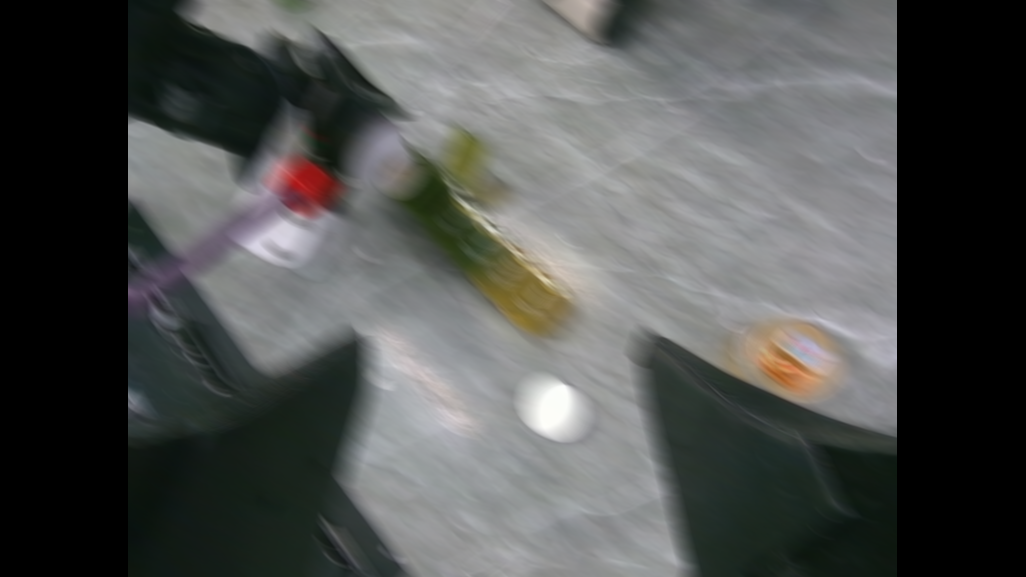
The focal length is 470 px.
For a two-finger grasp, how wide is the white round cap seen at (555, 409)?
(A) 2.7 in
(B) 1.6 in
B
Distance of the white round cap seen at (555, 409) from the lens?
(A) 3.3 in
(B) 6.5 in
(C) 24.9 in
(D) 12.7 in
D
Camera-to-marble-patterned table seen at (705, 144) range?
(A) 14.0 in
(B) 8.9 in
A
